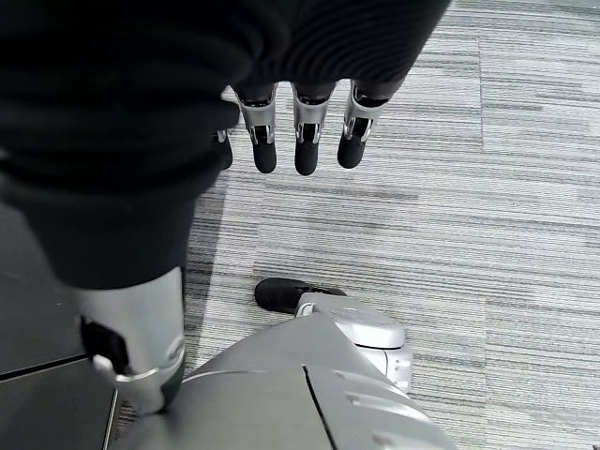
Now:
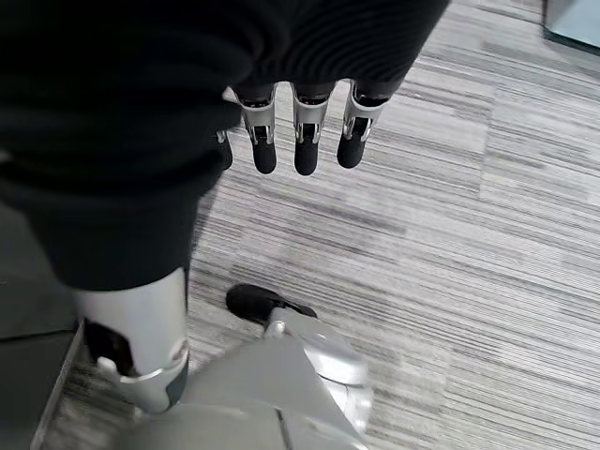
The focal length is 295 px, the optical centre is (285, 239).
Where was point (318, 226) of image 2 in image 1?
[331, 208]
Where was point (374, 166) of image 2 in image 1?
[375, 140]
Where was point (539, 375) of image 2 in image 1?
[576, 311]
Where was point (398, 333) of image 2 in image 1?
[430, 296]
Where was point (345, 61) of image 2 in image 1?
on the gripper
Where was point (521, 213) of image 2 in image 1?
[528, 157]
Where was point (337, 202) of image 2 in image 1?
[344, 182]
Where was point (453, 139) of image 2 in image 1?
[447, 98]
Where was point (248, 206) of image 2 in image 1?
[259, 203]
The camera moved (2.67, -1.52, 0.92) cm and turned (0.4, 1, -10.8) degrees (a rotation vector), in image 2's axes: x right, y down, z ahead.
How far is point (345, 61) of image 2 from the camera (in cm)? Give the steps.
In image 1: it moves with the camera, so can't triangulate
Depth by eye ~ 7.9 cm
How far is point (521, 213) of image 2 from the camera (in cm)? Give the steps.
In image 1: (528, 157)
Lens distortion: small
Without the rotation = (528, 157) rotated by (-0.4, -1, 10.8) degrees = (530, 206)
Disparity in x = 530 - 521 = 9 px, too small to triangulate
Depth by eye ~ 60.7 cm
